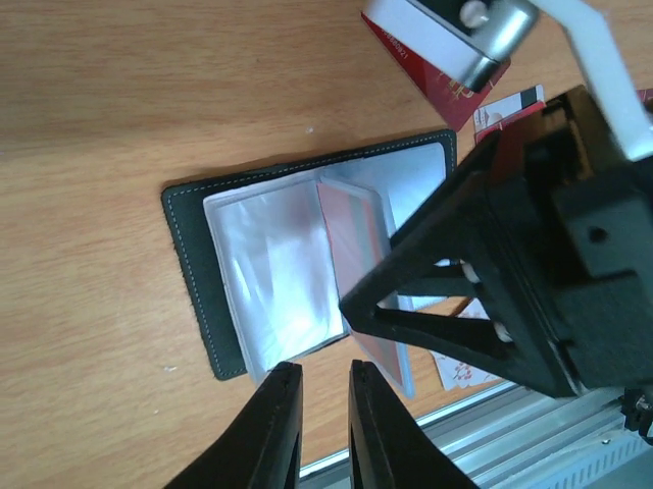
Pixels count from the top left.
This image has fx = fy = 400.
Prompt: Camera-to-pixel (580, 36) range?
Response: 8.2 cm

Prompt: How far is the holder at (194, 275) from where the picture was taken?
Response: 18.8 cm

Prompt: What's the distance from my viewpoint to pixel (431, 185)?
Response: 22.0 cm

